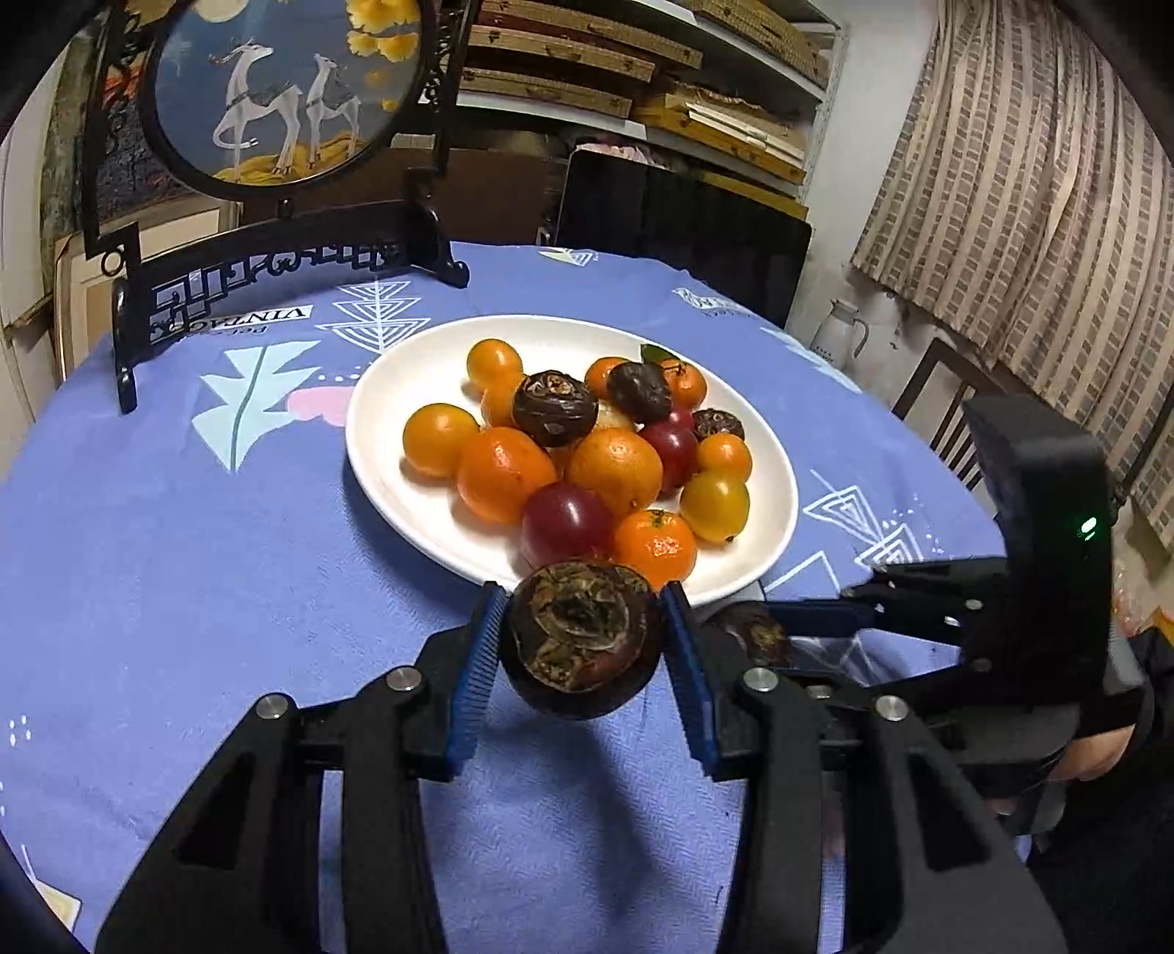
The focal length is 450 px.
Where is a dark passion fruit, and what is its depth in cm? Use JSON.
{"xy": [585, 630], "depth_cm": 10.4}
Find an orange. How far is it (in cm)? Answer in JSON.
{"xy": [503, 468], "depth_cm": 18.7}
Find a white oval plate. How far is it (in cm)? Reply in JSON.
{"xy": [422, 372], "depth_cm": 27.0}
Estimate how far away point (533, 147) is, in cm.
103.2
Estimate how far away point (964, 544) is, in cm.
29.5
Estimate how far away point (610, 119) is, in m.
1.007
